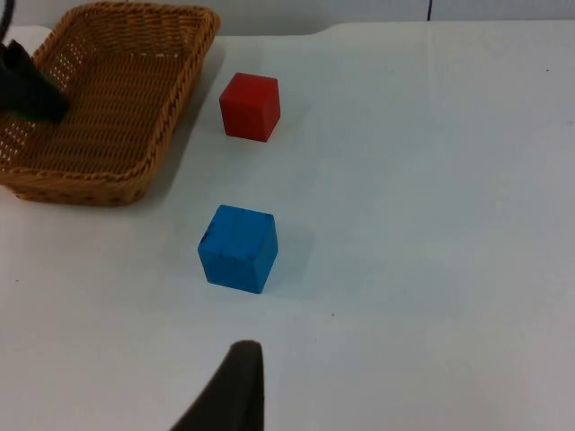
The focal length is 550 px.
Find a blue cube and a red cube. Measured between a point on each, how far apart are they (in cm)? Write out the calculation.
Blue cube: pixel (238, 244), depth ≈ 43.0 cm
Red cube: pixel (250, 98), depth ≈ 55.4 cm
Difference across the image ≈ 14.5 cm
Depth difference = 55.4 - 43.0 = 12.4 cm
Total distance = √(difference across the image² + depth difference²) = √(14.5² + 12.4²) = 19.1 cm
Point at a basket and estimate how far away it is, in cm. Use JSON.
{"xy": [124, 60], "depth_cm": 68.0}
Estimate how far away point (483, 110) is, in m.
0.59
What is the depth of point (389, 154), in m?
0.56
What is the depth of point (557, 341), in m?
0.41
